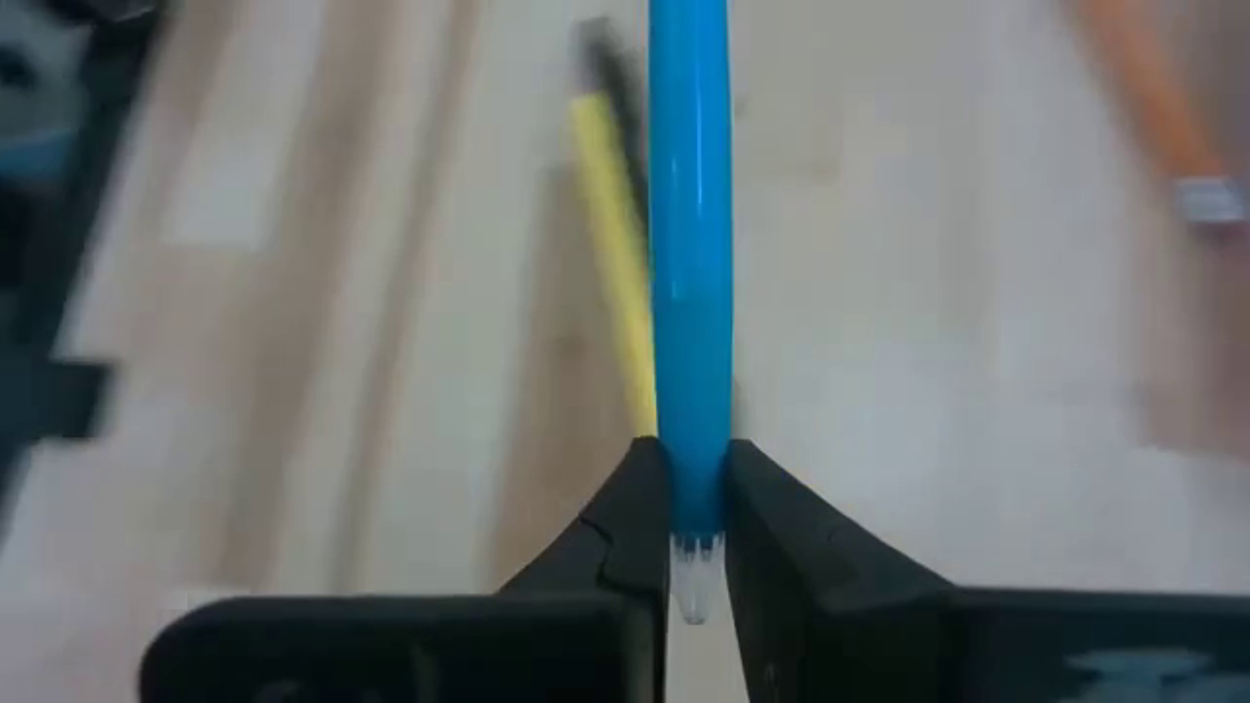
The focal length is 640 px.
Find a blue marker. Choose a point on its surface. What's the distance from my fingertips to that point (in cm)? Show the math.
Where the fingertips would meet: pixel (689, 466), depth: about 10.9 cm
Blue marker: pixel (692, 137), depth: about 9.8 cm
Ahead = object depth - fingertip depth = 9.8 - 10.9 = -1.1 cm
Right of the fingertips: about -0.1 cm
Down from the fingertips: about -5.2 cm
Straight-line distance = sqrt(ahead^2 + right^2 + down^2) = sqrt((-1.1)^2 + (-0.1)^2 + (-5.2)^2) = 5.3 cm
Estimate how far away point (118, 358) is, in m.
0.192
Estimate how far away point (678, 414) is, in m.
0.098
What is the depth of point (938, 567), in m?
0.170
